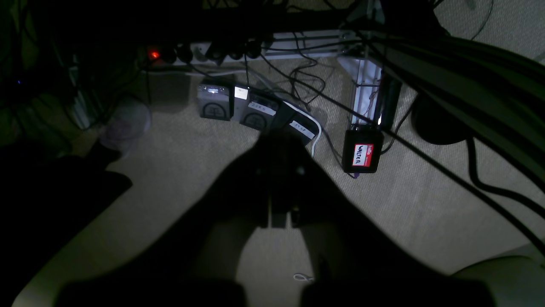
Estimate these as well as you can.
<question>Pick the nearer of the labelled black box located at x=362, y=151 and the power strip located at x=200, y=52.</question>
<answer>power strip</answer>
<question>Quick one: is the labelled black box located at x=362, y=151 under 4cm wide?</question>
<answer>No</answer>
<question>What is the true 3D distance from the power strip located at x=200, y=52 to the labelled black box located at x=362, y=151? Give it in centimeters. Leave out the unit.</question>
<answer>50.1</answer>
